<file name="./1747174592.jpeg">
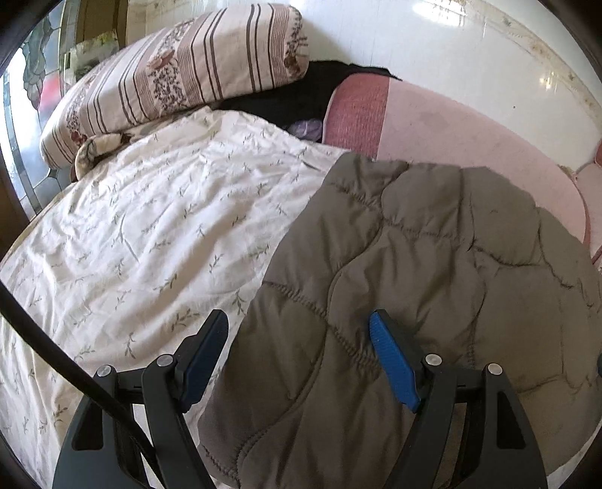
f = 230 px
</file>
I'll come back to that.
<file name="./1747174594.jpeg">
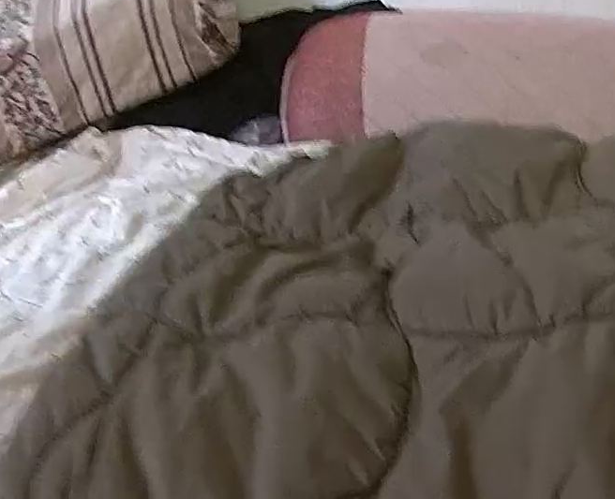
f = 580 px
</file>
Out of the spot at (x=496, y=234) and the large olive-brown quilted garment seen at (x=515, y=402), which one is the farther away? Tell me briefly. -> The spot at (x=496, y=234), I'd say.
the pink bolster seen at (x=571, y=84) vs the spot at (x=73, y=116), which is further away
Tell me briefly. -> I'd go with the spot at (x=73, y=116).
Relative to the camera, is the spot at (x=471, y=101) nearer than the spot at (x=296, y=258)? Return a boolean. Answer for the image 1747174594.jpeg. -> False
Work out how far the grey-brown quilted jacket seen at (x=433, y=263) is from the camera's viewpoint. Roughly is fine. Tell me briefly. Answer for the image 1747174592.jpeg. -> Somewhere near 13cm.
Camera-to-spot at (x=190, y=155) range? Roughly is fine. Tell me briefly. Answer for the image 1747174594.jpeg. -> Roughly 67cm from the viewpoint.
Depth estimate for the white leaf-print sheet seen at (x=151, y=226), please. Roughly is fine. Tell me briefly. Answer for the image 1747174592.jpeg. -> I'd estimate 25cm.
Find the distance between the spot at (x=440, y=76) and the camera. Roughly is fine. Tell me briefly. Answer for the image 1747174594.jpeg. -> About 61cm from the camera.
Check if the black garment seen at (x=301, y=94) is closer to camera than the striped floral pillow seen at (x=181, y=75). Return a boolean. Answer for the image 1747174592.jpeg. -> False
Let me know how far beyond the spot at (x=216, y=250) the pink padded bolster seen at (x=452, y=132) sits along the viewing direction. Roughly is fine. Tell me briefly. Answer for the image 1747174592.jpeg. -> Approximately 7cm.
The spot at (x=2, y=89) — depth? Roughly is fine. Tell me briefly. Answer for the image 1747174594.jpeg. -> Roughly 63cm from the viewpoint.
